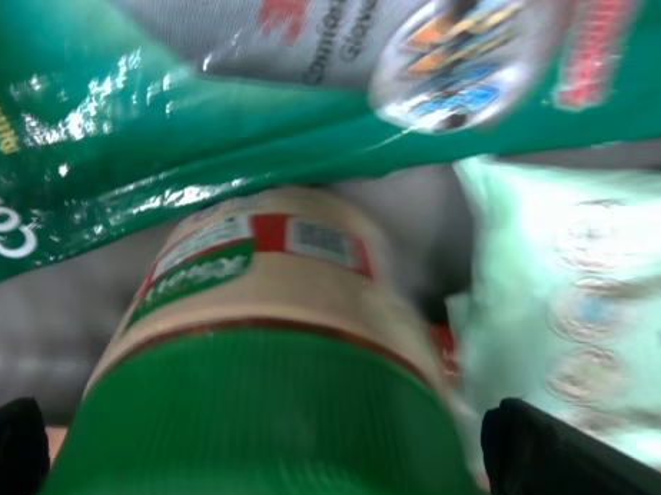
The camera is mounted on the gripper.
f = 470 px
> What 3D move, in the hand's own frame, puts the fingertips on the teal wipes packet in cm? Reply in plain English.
Seen from the gripper's frame, the fingertips reach the teal wipes packet by moving 6.8 centimeters right, 1.9 centimeters up and 1.2 centimeters forward.
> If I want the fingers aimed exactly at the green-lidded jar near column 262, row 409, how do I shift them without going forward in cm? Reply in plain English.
To point right at the green-lidded jar near column 262, row 409, I need to shift 0.0 centimeters left and 3.4 centimeters up.
